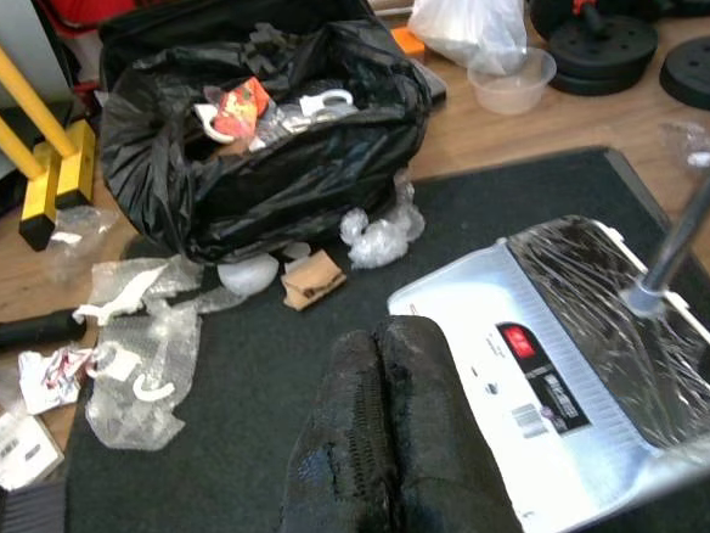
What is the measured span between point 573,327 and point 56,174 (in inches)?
42.08

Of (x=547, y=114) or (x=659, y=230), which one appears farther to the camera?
(x=547, y=114)

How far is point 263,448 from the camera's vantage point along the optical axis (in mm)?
636

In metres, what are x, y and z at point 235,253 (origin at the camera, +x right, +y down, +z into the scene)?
(-0.180, -0.019, 0.744)

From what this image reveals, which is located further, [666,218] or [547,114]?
[547,114]

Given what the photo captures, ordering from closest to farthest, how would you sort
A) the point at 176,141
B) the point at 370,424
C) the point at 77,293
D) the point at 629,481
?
1. the point at 370,424
2. the point at 629,481
3. the point at 176,141
4. the point at 77,293

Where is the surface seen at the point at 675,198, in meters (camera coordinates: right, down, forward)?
(0.501, -0.106, 0.774)

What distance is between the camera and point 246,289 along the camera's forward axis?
77.8cm

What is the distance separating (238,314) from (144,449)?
22.8 cm

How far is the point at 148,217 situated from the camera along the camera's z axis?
691mm

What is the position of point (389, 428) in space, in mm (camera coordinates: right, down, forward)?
(5, 22, 68)

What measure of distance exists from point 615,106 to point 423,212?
0.44 m

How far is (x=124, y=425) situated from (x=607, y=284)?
2.007 ft

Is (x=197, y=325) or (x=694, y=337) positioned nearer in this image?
(x=694, y=337)

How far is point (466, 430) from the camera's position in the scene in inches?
2.57

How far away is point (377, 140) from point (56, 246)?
0.63 metres

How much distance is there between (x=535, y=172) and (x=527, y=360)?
47.8cm

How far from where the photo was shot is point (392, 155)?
739mm

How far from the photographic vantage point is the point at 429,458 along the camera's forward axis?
61mm

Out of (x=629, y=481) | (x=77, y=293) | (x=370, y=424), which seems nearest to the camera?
(x=370, y=424)

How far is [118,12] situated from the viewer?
109.0 cm

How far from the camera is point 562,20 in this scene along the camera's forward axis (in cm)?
102.8

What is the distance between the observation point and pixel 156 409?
2.235 ft
